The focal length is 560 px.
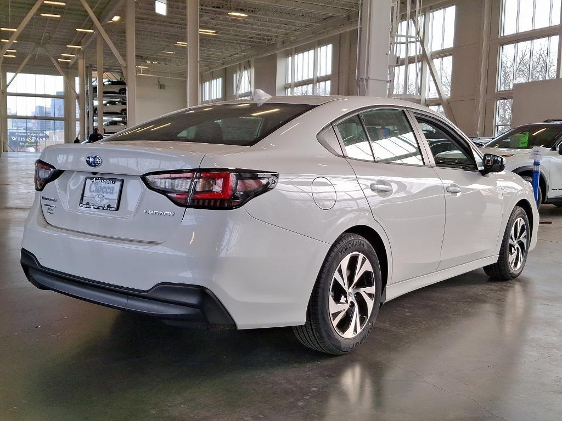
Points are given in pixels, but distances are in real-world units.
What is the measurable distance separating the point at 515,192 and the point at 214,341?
2.83 metres

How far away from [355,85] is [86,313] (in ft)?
82.7

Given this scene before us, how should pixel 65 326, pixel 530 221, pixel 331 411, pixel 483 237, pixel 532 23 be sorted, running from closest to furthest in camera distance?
pixel 331 411 → pixel 65 326 → pixel 483 237 → pixel 530 221 → pixel 532 23

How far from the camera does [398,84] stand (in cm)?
2477

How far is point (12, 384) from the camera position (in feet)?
8.43

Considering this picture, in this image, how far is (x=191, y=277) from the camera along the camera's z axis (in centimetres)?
237

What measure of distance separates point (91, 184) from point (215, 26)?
2918cm

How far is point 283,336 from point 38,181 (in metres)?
1.62

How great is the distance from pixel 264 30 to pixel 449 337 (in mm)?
29700

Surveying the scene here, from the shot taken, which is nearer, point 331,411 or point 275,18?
point 331,411

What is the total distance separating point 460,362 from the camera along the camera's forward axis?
297 cm

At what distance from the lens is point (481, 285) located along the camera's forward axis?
4707 millimetres

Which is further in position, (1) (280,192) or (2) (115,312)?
(2) (115,312)

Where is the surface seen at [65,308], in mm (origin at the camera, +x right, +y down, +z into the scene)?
(-1439, 658, 3758)

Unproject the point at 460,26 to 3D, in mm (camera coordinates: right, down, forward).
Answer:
(7307, -7508, 22875)

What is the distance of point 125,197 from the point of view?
8.43 feet

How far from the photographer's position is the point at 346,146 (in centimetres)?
309

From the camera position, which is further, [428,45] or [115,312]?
[428,45]

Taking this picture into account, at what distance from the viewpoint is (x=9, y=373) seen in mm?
2697

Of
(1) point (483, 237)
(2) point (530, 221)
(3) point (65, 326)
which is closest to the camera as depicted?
(3) point (65, 326)

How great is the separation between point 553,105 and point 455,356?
16.5 m

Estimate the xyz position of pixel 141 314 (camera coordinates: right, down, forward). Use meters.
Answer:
(-0.62, 0.46, 2.50)

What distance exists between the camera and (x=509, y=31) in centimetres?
2106
